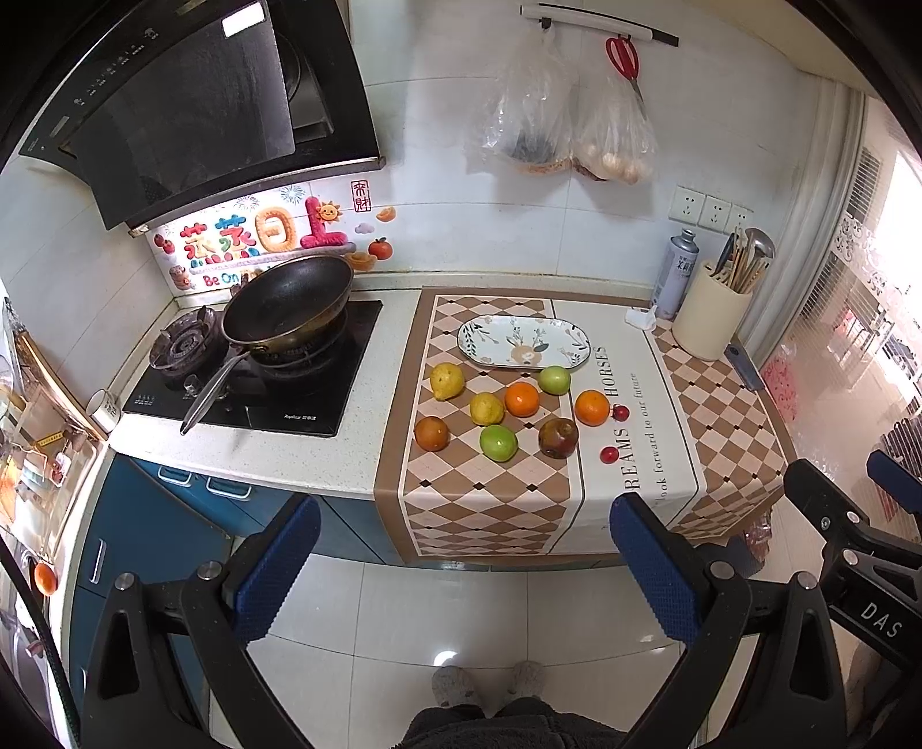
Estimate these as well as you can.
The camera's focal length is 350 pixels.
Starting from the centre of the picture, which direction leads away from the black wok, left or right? Right
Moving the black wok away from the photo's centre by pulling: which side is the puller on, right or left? Left
